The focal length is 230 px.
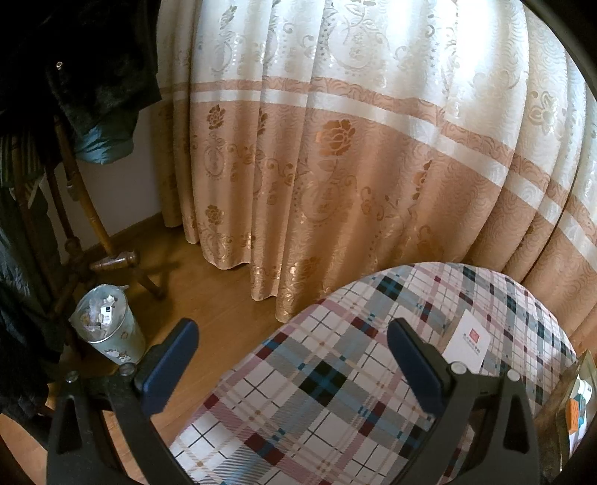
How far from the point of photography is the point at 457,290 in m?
0.196

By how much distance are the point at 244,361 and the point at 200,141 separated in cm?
70.5

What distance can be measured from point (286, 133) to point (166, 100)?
1.834 ft

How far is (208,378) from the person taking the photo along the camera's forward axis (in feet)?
2.111

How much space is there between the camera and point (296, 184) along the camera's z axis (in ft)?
1.550

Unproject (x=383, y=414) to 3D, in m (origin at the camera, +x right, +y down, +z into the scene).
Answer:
(0.057, 0.100, 0.109)

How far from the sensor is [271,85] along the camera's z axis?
0.393 m

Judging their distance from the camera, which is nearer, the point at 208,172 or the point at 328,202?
the point at 328,202

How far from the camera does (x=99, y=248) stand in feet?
2.902

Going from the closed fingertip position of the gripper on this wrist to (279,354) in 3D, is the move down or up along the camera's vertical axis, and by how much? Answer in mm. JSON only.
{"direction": "down", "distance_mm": 27}

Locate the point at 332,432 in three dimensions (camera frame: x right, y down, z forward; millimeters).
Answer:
(23, 100, 99)

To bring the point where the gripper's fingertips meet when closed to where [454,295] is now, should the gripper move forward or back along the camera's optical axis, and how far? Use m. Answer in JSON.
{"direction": "forward", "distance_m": 0.059}

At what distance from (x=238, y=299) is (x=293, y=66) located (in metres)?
0.796

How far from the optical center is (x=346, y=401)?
0.375 feet

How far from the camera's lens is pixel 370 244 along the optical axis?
0.415 meters

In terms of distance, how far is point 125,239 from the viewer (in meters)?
1.017

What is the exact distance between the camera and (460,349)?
0.399 feet

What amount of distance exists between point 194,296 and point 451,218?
0.881 metres

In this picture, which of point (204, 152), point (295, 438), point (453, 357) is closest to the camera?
point (295, 438)

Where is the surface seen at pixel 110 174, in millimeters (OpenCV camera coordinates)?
(-859, -382, 778)

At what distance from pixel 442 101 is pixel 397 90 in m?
0.133

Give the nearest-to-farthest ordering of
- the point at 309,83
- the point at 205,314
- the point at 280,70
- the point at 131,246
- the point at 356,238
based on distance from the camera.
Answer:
the point at 309,83
the point at 280,70
the point at 356,238
the point at 205,314
the point at 131,246

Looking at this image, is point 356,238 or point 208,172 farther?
point 208,172

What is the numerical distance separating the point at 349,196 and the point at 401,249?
0.166 metres

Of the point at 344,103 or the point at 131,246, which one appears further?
the point at 131,246

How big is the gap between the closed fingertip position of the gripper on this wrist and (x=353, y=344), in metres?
0.052

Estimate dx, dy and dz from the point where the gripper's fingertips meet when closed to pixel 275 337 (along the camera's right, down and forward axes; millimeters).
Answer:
(-11, 19, 13)
